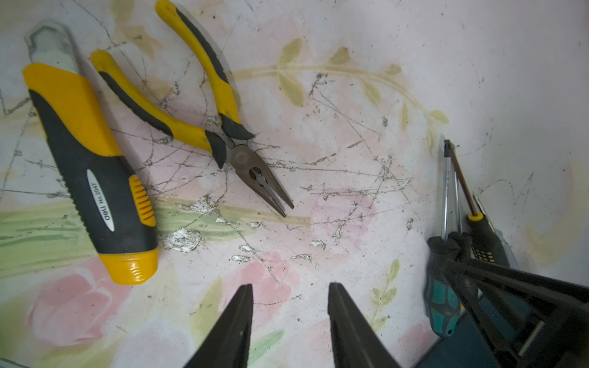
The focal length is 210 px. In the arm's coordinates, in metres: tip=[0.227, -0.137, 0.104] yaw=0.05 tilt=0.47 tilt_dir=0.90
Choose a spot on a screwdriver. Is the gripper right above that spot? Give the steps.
Screwdriver: at (107, 192)
Spot straight below the gripper: (258, 228)
Gap right in the image ≈ -0.095 m
Gap up in the image ≈ 0.040 m
Image right, in the arm's axes = (cos(yaw), sin(yaw)) = (cos(0.05), sin(0.05)) = (0.999, 0.050)
Image up, in the arm's axes = (-sin(yaw), cos(yaw)) = (-0.050, 0.999)
Move = gap right * image right + gap up * image up = -0.095 * (0.999, 0.050) + 0.040 * (-0.050, 0.999) = (-0.097, 0.035) m
Goal = tip + move = (0.227, -0.137) + (-0.097, 0.035) = (0.130, -0.102) m
Distance to move = sqrt((-0.097)^2 + 0.035^2) = 0.103 m
Lined up (within 0.02 m)? 0.103 >= 0.02, so no
